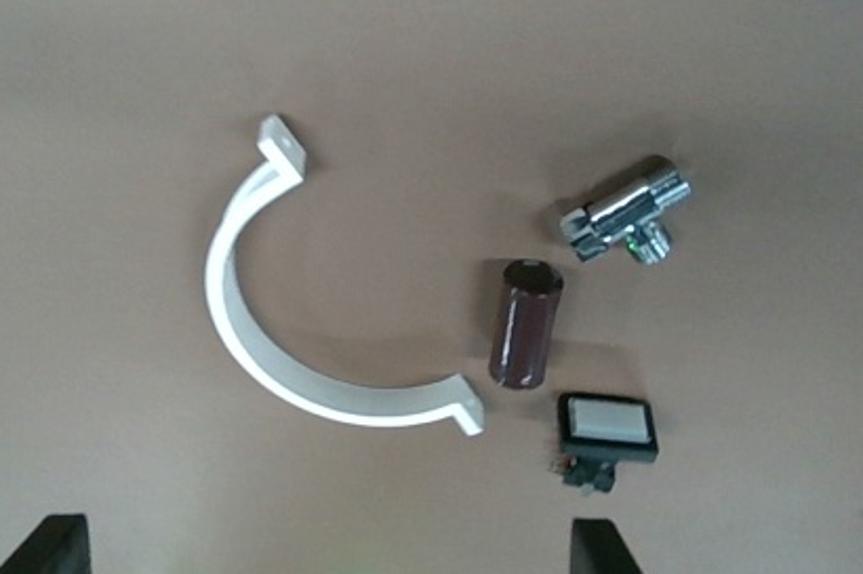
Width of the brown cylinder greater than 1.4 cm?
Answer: yep
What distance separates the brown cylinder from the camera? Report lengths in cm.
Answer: 39.0 cm
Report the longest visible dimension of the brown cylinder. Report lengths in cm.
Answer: 6.5 cm
